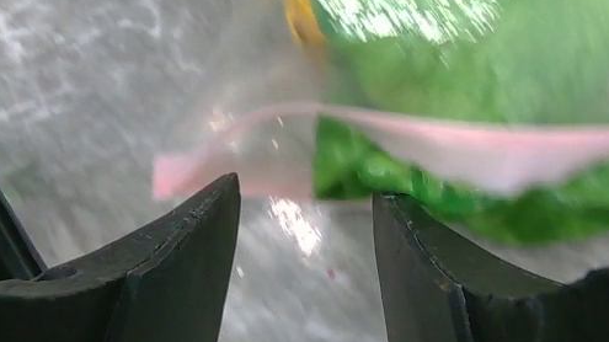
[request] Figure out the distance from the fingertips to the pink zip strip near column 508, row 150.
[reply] It measures 0.062 m.
